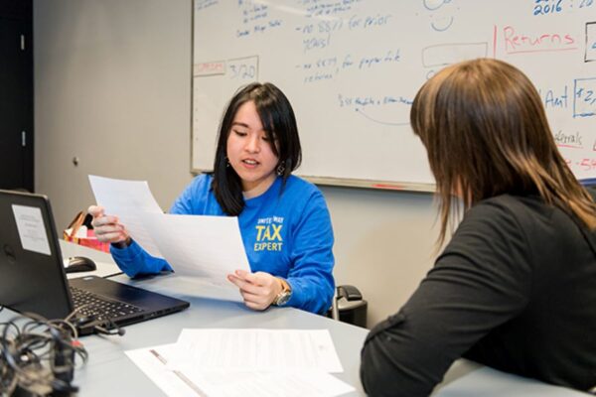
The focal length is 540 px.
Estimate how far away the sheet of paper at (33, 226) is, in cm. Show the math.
Endpoints: (12, 204), (50, 255)
Real size ≈ 11.7 cm
Apparent size = √((50 − 12)² + (255 − 204)²) = 64 px
Distance from the camera = focal length × real size ÷ apparent size = 540 × 11.7 ÷ 64 = 98.7 cm
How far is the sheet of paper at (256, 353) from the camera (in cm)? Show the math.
Endpoints: (171, 348), (337, 352)
Real size ≈ 30.4 cm
Apparent size = √((337 − 171)² + (352 − 348)²) = 166 px
Distance from the camera = focal length × real size ÷ apparent size = 540 × 30.4 ÷ 166 = 98.9 cm
